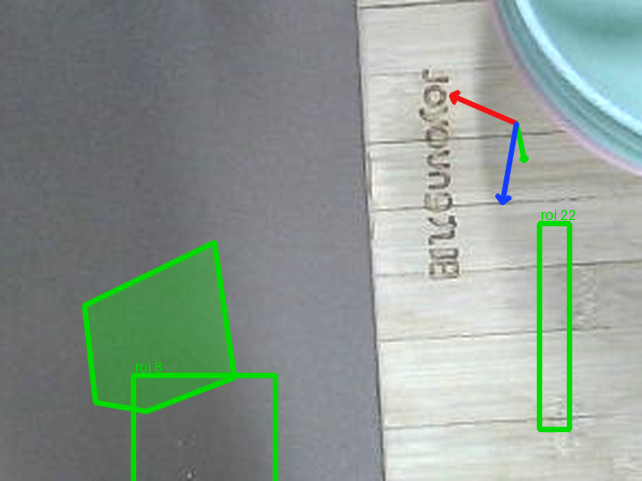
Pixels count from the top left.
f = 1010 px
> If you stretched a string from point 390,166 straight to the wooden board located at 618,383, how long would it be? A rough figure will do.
approximately 11 cm
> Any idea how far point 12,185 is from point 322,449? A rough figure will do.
approximately 15 cm
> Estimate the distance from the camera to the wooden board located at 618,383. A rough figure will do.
approximately 34 cm
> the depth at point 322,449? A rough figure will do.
approximately 36 cm
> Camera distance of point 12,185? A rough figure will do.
approximately 36 cm
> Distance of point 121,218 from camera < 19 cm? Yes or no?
no
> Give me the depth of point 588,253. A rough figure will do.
approximately 34 cm
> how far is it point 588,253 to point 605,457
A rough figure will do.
approximately 7 cm
